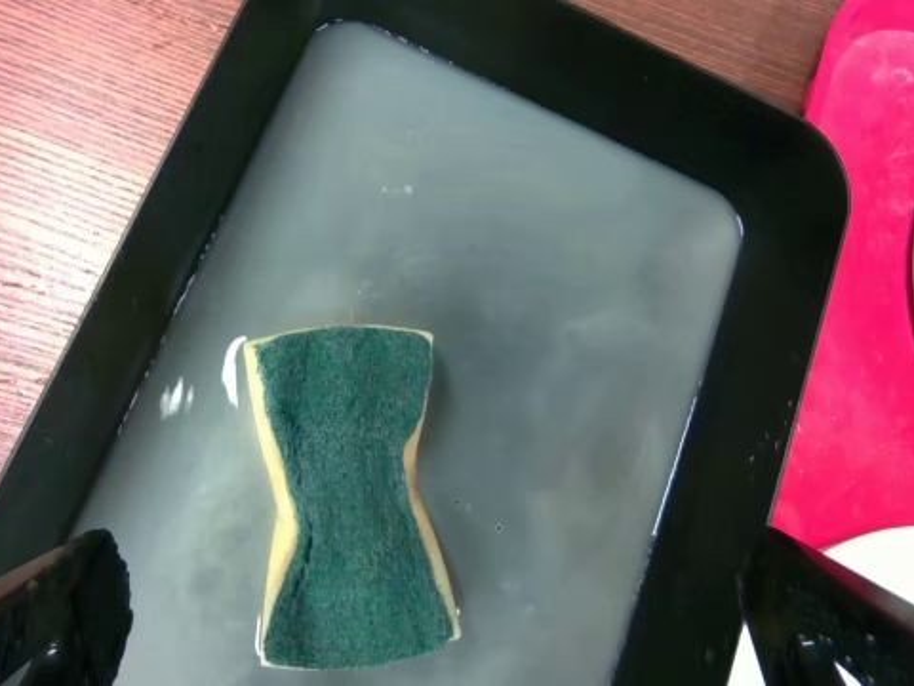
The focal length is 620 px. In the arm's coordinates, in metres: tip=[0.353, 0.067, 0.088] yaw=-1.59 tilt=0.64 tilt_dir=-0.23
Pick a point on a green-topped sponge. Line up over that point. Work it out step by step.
Green-topped sponge: pixel (349, 498)
Going straight down, the gripper lands at: (388, 513)
Offset right in the picture: about -0.010 m
Offset up in the picture: about 0.004 m
Picture right, in the arm's axes = (cos(yaw), sin(yaw)) = (cos(-1.59), sin(-1.59)) = (-0.019, -1.000)
Picture up, in the arm's axes = (-sin(yaw), cos(yaw)) = (1.000, -0.019)
Move = offset right * picture right + offset up * picture up = -0.010 * (-0.019, -1.000) + 0.004 * (1.000, -0.019) = (0.004, 0.010) m
Goal = tip + move = (0.353, 0.067) + (0.004, 0.010) = (0.357, 0.077) m
Length of the move = sqrt(0.004^2 + 0.010^2) = 0.011 m
Already lined up (within 0.02 m)? 0.011 < 0.02, so yes
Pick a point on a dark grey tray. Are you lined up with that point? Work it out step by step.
Dark grey tray: pixel (777, 343)
Going straight down, the gripper lands at: (388, 513)
Offset right in the picture: about 0.121 m
Offset up in the picture: about 0.050 m
Picture right, in the arm's axes = (cos(yaw), sin(yaw)) = (cos(-1.59), sin(-1.59)) = (-0.019, -1.000)
Picture up, in the arm's axes = (-sin(yaw), cos(yaw)) = (1.000, -0.019)
Move = offset right * picture right + offset up * picture up = 0.121 * (-0.019, -1.000) + 0.050 * (1.000, -0.019) = (0.048, -0.122) m
Goal = tip + move = (0.353, 0.067) + (0.048, -0.122) = (0.401, -0.055) m
Length of the move = sqrt(0.048^2 + (-0.122)^2) = 0.131 m
Lined up (within 0.02 m)? 0.131 >= 0.02, so no
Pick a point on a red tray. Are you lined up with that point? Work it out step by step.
Red tray: pixel (873, 115)
Going straight down, the gripper lands at: (388, 513)
Offset right in the picture: about 0.192 m
Offset up in the picture: about 0.150 m
Picture right, in the arm's axes = (cos(yaw), sin(yaw)) = (cos(-1.59), sin(-1.59)) = (-0.019, -1.000)
Picture up, in the arm's axes = (-sin(yaw), cos(yaw)) = (1.000, -0.019)
Move = offset right * picture right + offset up * picture up = 0.192 * (-0.019, -1.000) + 0.150 * (1.000, -0.019) = (0.146, -0.195) m
Goal = tip + move = (0.353, 0.067) + (0.146, -0.195) = (0.499, -0.128) m
Length of the move = sqrt(0.146^2 + (-0.195)^2) = 0.244 m
Lined up (within 0.02 m)? 0.244 >= 0.02, so no
